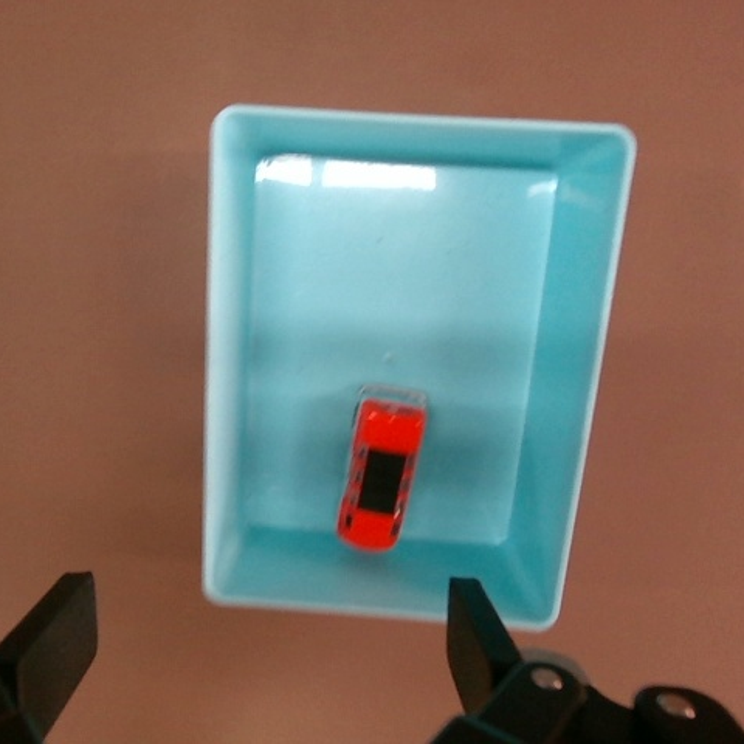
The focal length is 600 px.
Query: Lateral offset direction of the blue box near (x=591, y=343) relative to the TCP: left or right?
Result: right
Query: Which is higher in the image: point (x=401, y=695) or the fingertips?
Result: the fingertips
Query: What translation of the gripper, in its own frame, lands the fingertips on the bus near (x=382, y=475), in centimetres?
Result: right 6 centimetres, then down 4 centimetres, then forward 27 centimetres
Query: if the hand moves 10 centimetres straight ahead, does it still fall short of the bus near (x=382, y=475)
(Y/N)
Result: Y
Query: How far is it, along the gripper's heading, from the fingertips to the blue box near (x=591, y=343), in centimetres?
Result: 21 centimetres
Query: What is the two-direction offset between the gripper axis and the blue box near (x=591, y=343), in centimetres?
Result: right 18 centimetres, then up 5 centimetres
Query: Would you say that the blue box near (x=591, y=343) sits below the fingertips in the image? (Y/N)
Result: N
